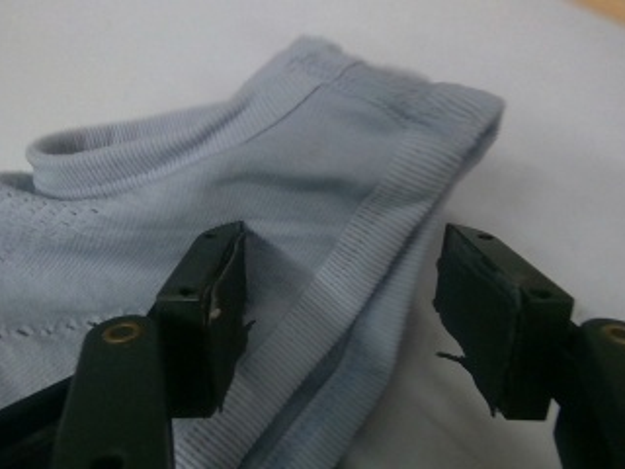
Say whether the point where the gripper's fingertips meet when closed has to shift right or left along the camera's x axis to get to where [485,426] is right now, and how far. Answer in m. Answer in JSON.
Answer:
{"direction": "right", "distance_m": 0.039}

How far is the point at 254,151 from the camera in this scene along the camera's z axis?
0.11m

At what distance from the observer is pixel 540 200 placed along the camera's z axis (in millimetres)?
132

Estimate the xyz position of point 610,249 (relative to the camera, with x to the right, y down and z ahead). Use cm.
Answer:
(8.6, 0.4, 12.5)

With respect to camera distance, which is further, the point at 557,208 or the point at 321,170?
the point at 557,208

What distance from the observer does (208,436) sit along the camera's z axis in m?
0.09

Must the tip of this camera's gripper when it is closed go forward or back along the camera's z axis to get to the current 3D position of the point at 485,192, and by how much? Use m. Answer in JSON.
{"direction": "forward", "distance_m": 0.022}

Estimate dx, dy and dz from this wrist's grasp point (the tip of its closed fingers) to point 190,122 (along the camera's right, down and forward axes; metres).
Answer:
(-0.043, -0.041, 0.017)

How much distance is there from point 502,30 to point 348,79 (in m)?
0.08

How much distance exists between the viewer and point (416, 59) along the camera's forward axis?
0.15 metres

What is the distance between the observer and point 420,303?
0.10 meters

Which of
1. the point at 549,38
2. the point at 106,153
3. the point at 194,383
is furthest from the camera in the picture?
the point at 549,38

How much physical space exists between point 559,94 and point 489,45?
0.03m

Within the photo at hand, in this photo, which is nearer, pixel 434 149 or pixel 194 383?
pixel 194 383

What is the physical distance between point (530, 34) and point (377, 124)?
8.8 centimetres

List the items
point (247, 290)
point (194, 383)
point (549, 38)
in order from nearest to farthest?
point (194, 383), point (247, 290), point (549, 38)

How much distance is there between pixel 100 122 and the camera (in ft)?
0.52

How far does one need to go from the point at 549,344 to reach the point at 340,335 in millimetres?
42

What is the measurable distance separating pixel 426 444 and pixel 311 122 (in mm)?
90

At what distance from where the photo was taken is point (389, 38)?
0.525ft

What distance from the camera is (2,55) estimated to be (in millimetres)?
176

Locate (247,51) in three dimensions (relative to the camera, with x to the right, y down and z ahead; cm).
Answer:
(-2.5, -7.1, 16.3)

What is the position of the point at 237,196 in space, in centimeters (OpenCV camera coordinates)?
(-2.0, -1.0, 11.3)

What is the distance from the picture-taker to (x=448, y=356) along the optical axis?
0.12 meters

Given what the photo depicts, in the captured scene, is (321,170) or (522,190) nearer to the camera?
(321,170)

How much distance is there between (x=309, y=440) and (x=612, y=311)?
0.298 ft

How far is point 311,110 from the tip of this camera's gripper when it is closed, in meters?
0.04
